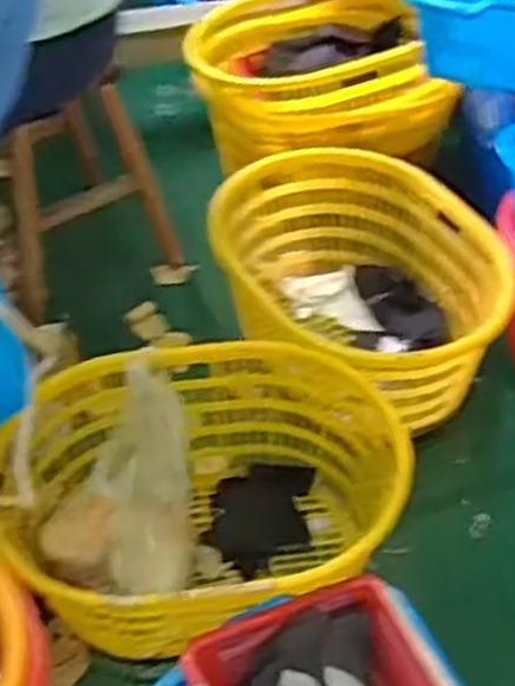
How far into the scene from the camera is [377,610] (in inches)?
48.73

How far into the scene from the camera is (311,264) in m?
2.072

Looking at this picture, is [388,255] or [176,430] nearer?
[176,430]

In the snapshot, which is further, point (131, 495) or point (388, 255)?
point (388, 255)

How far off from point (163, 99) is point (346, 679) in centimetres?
206.3

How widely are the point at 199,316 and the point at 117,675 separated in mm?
859

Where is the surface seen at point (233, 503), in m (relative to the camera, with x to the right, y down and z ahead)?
(-0.042, 0.286, 1.649)

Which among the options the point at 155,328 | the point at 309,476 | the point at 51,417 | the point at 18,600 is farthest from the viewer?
the point at 155,328

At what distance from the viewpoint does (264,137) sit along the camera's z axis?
2.167 meters

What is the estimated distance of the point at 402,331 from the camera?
6.433 ft

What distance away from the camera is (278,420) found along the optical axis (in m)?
1.658

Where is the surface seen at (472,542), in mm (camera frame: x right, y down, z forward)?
(393, 365, 1663)

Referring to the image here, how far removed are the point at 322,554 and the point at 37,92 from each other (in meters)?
0.937

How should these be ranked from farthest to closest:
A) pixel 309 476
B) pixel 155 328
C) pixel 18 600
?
1. pixel 155 328
2. pixel 309 476
3. pixel 18 600

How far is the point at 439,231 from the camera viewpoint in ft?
6.048

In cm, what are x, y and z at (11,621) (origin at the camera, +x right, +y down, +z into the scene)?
(-29.4, 33.3, 111.7)

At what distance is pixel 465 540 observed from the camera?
1.651 metres

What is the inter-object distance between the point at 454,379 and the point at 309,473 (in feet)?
1.182

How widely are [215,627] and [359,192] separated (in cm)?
96.8

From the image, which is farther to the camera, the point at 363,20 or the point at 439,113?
the point at 363,20

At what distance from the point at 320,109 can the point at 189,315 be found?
1.797 ft

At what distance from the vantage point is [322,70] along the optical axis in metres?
2.082

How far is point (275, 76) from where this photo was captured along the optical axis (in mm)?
2125
